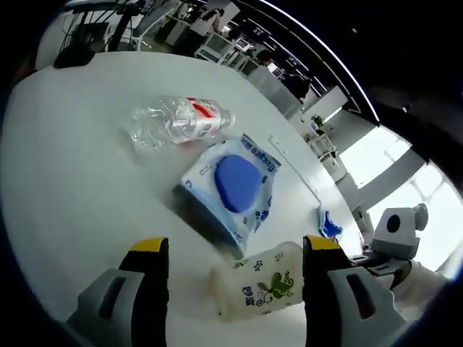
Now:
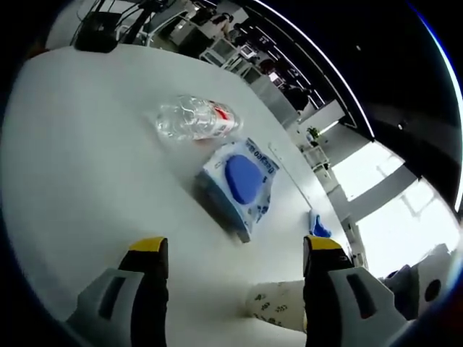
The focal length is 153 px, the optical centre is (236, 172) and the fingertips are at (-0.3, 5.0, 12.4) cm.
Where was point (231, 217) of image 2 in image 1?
[219, 232]
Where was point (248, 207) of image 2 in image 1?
[243, 216]
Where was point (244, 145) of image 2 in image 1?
[239, 142]
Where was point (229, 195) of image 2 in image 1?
[219, 205]
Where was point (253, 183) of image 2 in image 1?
[250, 185]
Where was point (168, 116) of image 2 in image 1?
[141, 123]
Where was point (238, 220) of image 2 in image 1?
[227, 236]
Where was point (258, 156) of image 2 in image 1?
[256, 153]
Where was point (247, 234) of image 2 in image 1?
[240, 251]
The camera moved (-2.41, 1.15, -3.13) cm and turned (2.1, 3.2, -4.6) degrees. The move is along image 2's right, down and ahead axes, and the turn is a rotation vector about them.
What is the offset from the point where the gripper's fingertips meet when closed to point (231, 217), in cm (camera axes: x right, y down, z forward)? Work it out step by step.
In image 1: (219, 232)
Lens distortion: small
Corrected for the turn = (219, 232) rotated by (-2.1, -3.2, 4.6) degrees = (205, 237)
Parallax in x = 205 - 231 = -26 px
Pixels from centre = 205 - 236 = -31 px
Depth = (focal length × move right - pixels from centre × move ahead) / parallax = (153 × (-2.41) - (-31) × (-3.13)) / (-26) = (-368.73 - 97.03) / (-26) = -465.76 / (-26) = 17.9 cm
Right of the camera ≈ -0.6 cm
Down from the camera ≈ 5.5 cm
From the fingertips = (right, down, depth) - fingertips = (-0.6, 5.5, 17.9) - (-0.3, 5.0, 12.4) = (-0.3, 0.5, 5.5) cm
If I closed now, would that point be between the fingertips? no
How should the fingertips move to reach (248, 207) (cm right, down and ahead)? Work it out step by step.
In image 1: (243, 216)
Lens distortion: small
Corrected for the turn = (243, 216) rotated by (-2.1, -3.2, 4.6) degrees = (231, 222)
Parallax in x = 231 - 248 = -17 px
Pixels from centre = 231 - 236 = -5 px
Depth = (focal length × move right - pixels from centre × move ahead) / parallax = (153 × (-2.41) - (-5) × (-3.13)) / (-17) = (-368.73 - 15.65) / (-17) = -384.38 / (-17) = 22.6 cm
Right of the camera ≈ 1.9 cm
Down from the camera ≈ 5.4 cm
From the fingertips = (right, down, depth) - fingertips = (1.9, 5.4, 22.6) - (-0.3, 5.0, 12.4) = (2.2, 0.4, 10.2) cm
If I closed now, would that point be between the fingertips? no
